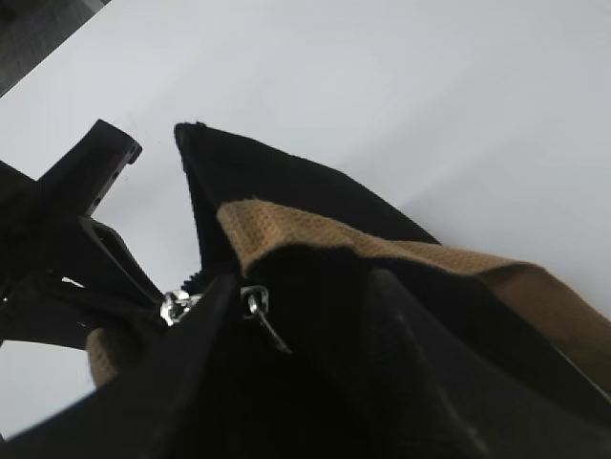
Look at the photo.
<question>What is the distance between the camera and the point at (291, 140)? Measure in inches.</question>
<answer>15.1 in.</answer>
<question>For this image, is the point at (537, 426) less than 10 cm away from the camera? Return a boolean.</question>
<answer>True</answer>
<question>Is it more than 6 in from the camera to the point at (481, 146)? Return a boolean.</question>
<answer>True</answer>
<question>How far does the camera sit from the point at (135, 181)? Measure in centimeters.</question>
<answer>45.3 cm.</answer>
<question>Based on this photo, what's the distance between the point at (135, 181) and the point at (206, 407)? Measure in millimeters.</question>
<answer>402 mm.</answer>
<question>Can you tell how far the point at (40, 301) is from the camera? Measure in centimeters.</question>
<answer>19.5 cm.</answer>
